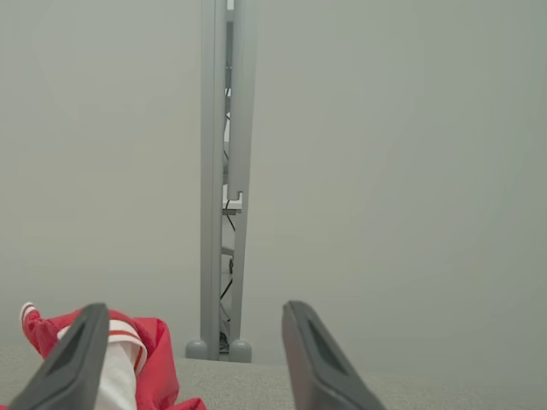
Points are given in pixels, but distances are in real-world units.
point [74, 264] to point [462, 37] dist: 642 mm
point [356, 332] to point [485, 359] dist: 208 mm
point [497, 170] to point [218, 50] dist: 426 mm
